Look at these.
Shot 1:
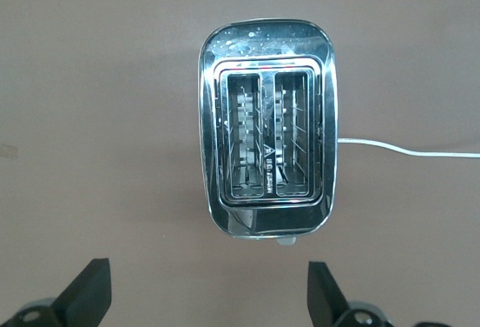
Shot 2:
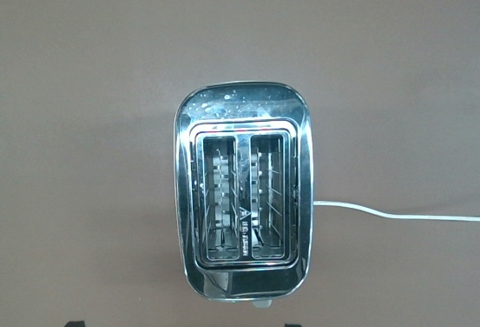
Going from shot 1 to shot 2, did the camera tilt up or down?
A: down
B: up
B: up
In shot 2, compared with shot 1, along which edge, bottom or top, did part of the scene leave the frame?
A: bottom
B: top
A: bottom
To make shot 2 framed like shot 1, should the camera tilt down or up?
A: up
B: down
B: down
